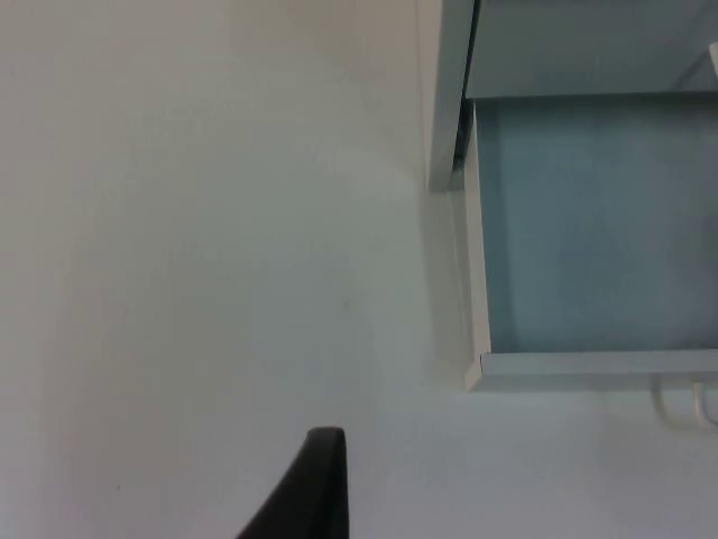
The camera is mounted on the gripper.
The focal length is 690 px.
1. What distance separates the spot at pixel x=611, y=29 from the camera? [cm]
Estimated at 34.3 cm.
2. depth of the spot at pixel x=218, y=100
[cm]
Maybe 53.5 cm.
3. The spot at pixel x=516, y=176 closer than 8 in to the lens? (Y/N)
N
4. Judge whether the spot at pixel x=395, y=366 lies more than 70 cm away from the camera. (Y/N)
N
